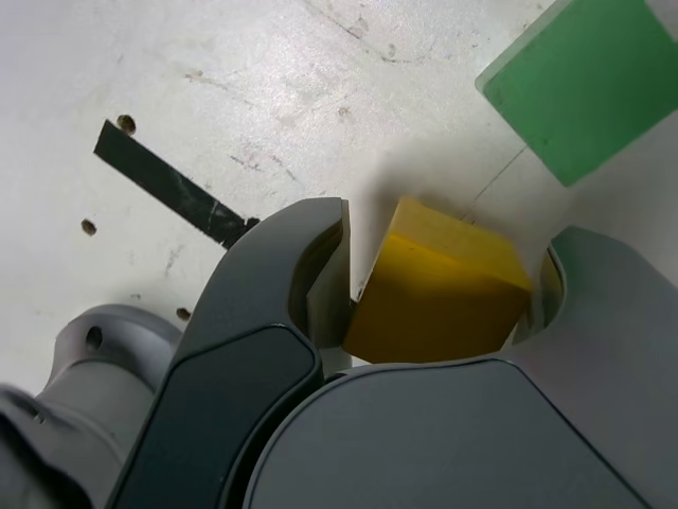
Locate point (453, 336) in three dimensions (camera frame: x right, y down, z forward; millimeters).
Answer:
(30, 20, 104)

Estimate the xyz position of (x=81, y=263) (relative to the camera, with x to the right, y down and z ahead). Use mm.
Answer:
(-145, 5, 233)

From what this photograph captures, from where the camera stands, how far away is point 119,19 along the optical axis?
170 mm

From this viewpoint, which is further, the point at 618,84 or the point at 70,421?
the point at 70,421

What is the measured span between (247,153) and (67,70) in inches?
3.61

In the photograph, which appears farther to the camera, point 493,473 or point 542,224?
point 542,224

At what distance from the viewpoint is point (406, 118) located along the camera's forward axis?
159 mm

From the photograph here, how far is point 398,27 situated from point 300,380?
0.434 ft

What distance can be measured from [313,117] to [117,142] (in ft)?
0.32

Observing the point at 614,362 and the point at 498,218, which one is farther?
the point at 498,218

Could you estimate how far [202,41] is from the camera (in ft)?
0.54

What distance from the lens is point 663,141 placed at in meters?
0.14

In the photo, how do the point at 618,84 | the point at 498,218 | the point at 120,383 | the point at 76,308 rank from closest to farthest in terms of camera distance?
1. the point at 618,84
2. the point at 498,218
3. the point at 120,383
4. the point at 76,308

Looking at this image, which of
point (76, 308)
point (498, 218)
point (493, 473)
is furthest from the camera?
point (76, 308)

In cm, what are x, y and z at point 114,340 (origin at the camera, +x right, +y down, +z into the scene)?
(-12.2, 4.8, 22.8)

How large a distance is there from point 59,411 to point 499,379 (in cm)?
20.4

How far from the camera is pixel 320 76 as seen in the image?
161 millimetres

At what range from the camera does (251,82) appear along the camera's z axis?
16.8cm

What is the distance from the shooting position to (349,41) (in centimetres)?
15.3

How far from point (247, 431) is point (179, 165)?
159 mm

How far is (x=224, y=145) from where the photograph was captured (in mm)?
182

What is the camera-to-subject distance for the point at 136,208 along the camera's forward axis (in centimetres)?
20.8

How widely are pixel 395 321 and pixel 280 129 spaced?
104mm
